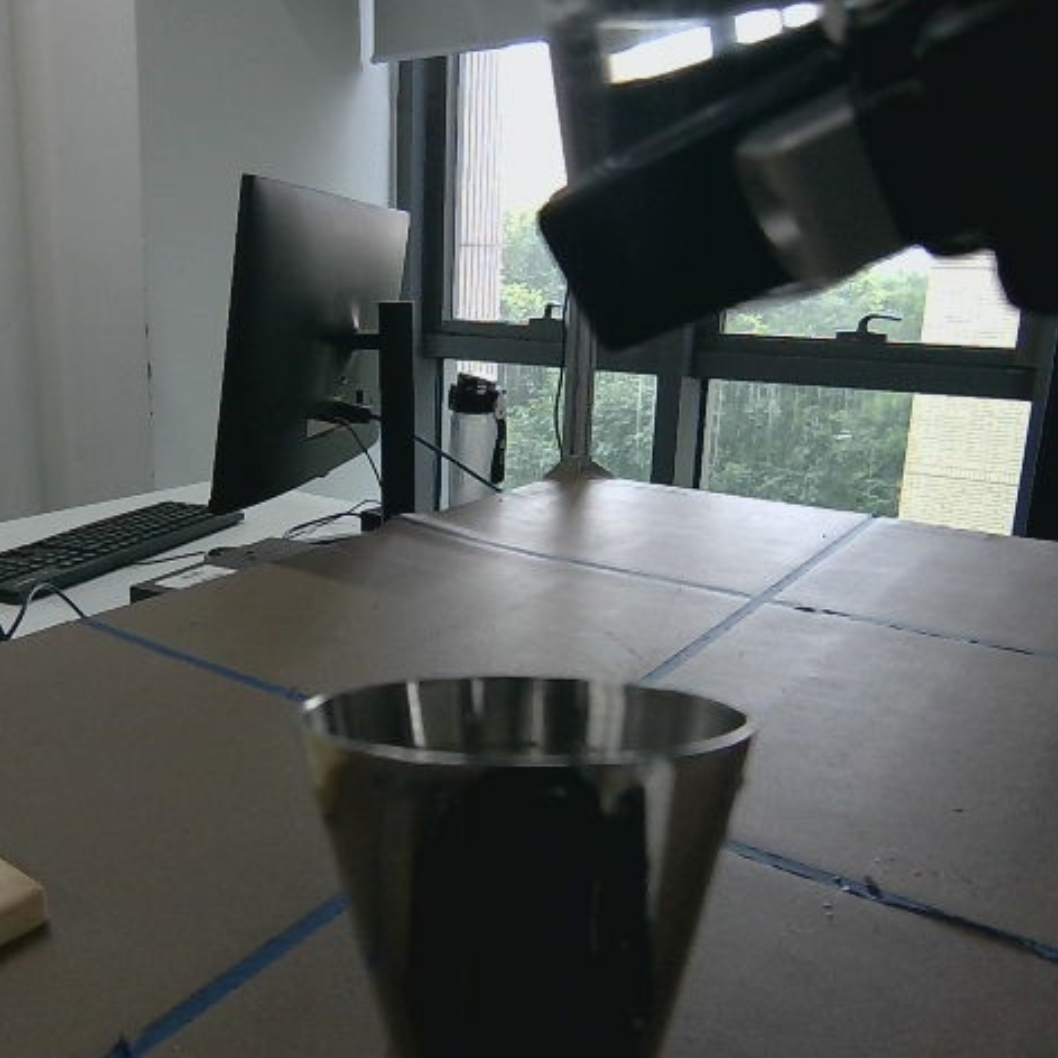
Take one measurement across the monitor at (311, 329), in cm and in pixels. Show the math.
Physical size ~ 31.2 cm
Edges: (296, 486), (325, 194)
Apparent size = sqrt((325 - 296)**2 + (486 - 194)**2) = 293 px
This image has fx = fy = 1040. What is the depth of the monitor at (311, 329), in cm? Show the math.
Distance from the camera = focal length * physical size / apparent size = 1040 * 31.2 / 293 = 110.7 cm
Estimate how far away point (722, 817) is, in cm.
25.5
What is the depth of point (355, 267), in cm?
119.5
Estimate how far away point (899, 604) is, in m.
0.895
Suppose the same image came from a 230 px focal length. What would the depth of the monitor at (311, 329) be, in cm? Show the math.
Distance from the camera = focal length * physical size / apparent size = 230 * 31.2 / 293 = 24.5 cm
